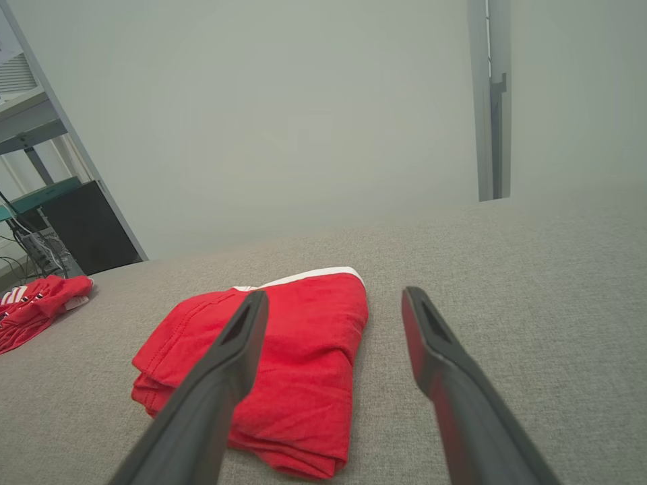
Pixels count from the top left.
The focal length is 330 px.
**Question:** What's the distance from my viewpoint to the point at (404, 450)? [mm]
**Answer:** Approx. 181 millimetres

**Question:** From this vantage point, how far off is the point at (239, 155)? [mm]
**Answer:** Approx. 818 millimetres

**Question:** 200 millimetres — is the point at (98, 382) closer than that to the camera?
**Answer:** No

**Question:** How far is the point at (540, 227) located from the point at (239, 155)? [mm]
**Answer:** Approx. 664 millimetres

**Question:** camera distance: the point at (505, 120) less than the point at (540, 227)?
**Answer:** No

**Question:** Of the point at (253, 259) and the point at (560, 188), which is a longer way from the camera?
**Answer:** The point at (560, 188)

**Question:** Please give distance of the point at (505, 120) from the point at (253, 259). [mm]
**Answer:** Approx. 586 millimetres

